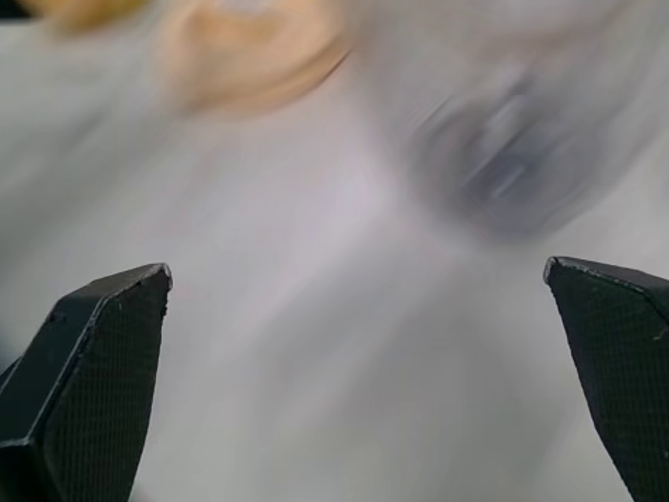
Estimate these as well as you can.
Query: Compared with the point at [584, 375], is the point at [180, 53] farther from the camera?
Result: Yes.
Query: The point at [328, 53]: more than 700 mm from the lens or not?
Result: No.
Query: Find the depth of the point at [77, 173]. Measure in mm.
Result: Around 344 mm.
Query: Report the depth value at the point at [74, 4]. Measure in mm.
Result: Around 399 mm.
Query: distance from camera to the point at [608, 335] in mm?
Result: Around 85 mm.
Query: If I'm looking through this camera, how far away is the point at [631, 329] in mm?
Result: Around 79 mm.
